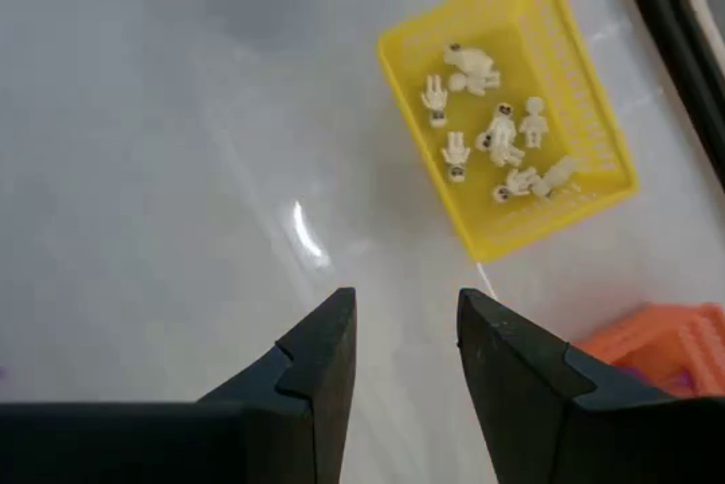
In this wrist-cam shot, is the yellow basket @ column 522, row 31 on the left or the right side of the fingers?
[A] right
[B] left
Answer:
[A]
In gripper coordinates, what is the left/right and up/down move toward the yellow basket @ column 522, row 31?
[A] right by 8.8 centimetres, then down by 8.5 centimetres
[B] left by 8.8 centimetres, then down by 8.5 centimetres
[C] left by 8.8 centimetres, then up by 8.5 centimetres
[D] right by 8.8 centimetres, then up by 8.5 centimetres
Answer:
[D]
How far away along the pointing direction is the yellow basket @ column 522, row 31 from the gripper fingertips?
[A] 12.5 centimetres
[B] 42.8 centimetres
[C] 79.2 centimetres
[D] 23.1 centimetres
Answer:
[D]
